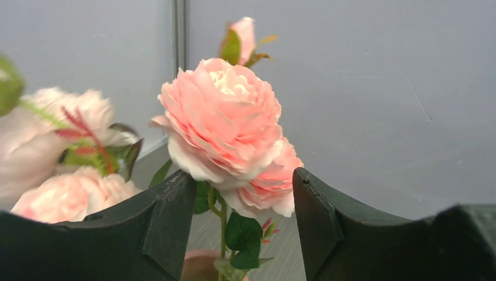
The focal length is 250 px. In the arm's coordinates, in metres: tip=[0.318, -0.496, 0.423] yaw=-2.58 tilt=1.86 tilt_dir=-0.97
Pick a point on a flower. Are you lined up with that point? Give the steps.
Flower: at (219, 119)
Spot straight below the gripper: (243, 172)
Offset right in the image ≈ -0.016 m
Offset up in the image ≈ -0.007 m, ignoring height (the point only appears above the landing spot because of the viewpoint)
Image right, in the arm's axes = (cos(yaw), sin(yaw)) = (cos(-2.58), sin(-2.58)) = (-0.846, -0.533)
Image up, in the arm's axes = (-sin(yaw), cos(yaw)) = (0.533, -0.846)
Move = offset right × image right + offset up × image up = -0.016 × (-0.846, -0.533) + (-0.007) × (0.533, -0.846) = (0.010, 0.014) m
Target = tip + move = (0.318, -0.496) + (0.010, 0.014) = (0.328, -0.482) m
Length of the move = √(0.010² + 0.014²) = 0.017 m
Lined up (within 0.02 m)? 0.017 < 0.02, so yes
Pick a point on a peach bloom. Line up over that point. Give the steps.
Peach bloom: at (267, 194)
Spot straight below the gripper: (243, 172)
Offset right in the image ≈ 0.013 m
Offset up in the image ≈ -0.017 m
Image right, in the arm's axes = (cos(yaw), sin(yaw)) = (cos(-2.58), sin(-2.58)) = (-0.846, -0.533)
Image up, in the arm's axes = (-sin(yaw), cos(yaw)) = (0.533, -0.846)
Move = offset right × image right + offset up × image up = 0.013 × (-0.846, -0.533) + (-0.017) × (0.533, -0.846) = (-0.020, 0.007) m
Target = tip + move = (0.318, -0.496) + (-0.020, 0.007) = (0.298, -0.489) m
Length of the move = √((-0.020)² + 0.007²) = 0.021 m
Already lined up (within 0.02 m)? 0.021 ≥ 0.02, so no
